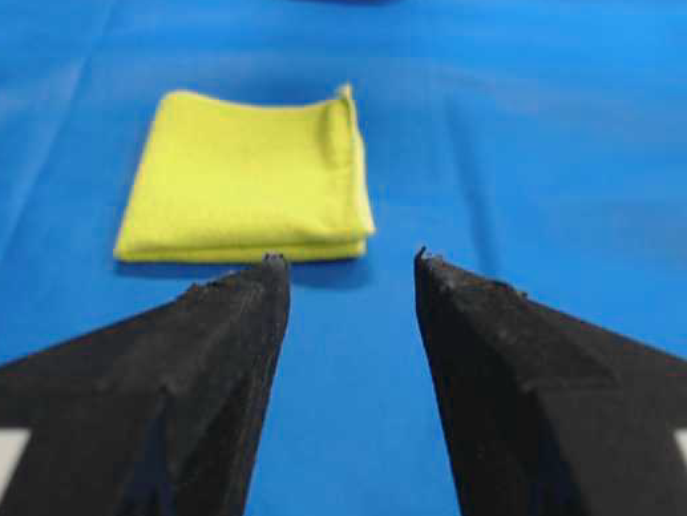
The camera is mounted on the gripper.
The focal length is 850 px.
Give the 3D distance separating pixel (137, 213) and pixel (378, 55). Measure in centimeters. They're about 27 centimeters apart.
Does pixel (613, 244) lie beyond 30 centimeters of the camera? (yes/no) Yes.
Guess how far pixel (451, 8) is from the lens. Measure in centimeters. I'd say 73 centimeters.
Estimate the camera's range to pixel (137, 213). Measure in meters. 0.49 meters from the camera.
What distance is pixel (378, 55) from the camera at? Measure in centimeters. It's roughly 67 centimeters from the lens.
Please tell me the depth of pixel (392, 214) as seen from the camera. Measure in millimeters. Estimated at 525 millimeters.
